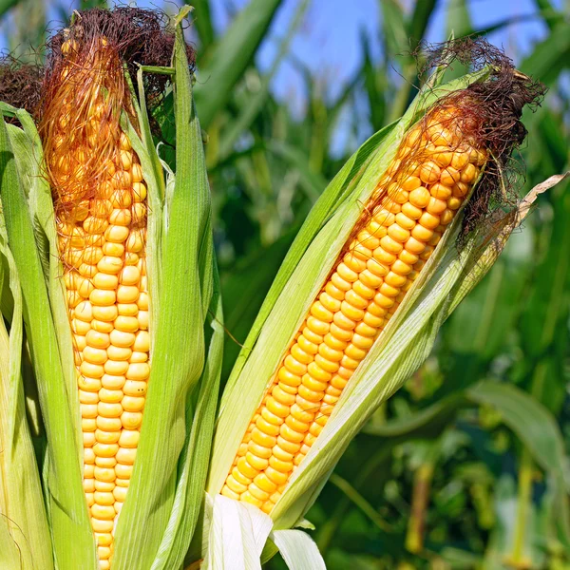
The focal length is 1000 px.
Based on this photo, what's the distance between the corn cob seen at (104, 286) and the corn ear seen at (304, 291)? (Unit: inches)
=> Approx. 3.0 inches.
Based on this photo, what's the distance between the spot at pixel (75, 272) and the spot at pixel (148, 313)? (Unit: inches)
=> Approx. 1.2 inches.
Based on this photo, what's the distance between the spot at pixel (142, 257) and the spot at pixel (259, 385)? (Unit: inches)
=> Approx. 2.7 inches.
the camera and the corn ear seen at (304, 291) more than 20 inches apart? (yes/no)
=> No.
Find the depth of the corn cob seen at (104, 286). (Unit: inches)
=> Approx. 14.2 inches.
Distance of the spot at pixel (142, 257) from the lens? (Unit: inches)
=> Approx. 14.5 inches.
